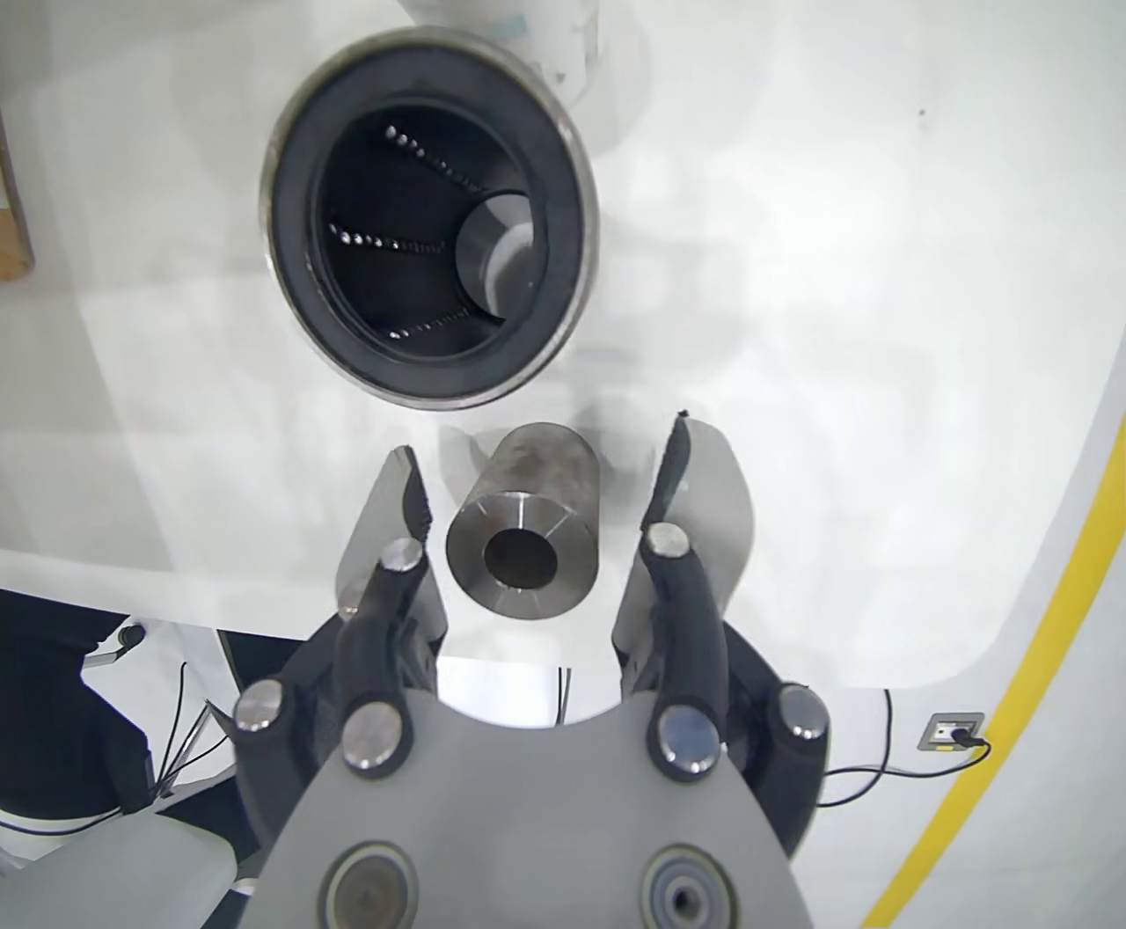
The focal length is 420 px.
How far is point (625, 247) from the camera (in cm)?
11.7
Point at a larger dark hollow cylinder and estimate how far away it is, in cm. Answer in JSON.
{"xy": [427, 219], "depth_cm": 10.2}
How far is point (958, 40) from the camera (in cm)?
8.7
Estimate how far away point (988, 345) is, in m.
0.111
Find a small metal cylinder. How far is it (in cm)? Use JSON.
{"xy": [525, 546], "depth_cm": 10.2}
